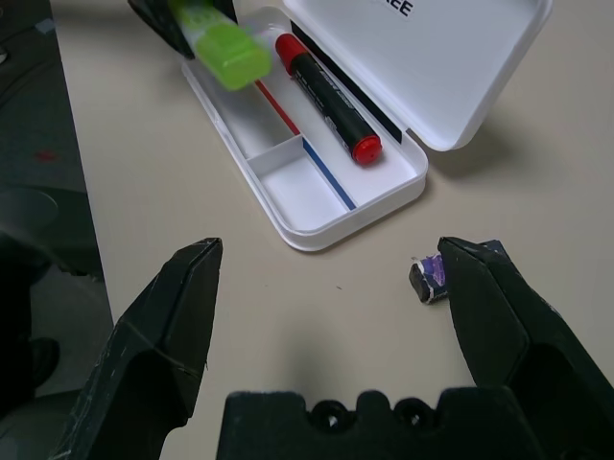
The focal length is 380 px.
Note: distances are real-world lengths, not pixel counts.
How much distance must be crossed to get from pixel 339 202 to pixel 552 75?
0.540ft

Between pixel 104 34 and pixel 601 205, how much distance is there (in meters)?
0.37

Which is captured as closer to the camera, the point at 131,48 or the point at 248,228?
the point at 248,228

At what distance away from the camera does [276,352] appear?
0.535ft

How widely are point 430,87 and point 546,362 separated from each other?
0.15 m

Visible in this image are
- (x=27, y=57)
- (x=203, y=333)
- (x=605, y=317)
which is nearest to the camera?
(x=203, y=333)

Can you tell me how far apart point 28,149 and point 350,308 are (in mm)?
1664

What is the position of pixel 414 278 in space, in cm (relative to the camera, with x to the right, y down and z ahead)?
(5.1, 2.2, 16.9)

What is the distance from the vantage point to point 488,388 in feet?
0.20

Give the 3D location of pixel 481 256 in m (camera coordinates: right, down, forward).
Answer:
(0.047, 0.007, 0.098)

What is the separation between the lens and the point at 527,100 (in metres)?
0.22

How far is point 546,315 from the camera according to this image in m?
0.08

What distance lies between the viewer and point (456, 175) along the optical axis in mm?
201

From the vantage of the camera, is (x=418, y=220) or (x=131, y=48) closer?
(x=418, y=220)

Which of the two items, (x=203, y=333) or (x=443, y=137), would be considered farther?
(x=443, y=137)

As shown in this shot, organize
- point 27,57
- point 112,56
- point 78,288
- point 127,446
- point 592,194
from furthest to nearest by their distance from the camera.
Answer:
point 27,57 > point 78,288 > point 112,56 > point 592,194 > point 127,446

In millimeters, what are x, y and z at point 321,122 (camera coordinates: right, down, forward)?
(12, -64, 225)

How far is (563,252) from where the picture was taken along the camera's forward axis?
172mm

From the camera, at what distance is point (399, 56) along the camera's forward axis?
202 millimetres

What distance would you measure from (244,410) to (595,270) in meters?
0.18

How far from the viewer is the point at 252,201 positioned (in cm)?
20.6

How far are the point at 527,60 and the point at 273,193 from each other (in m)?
0.19

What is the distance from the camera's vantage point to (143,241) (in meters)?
0.20
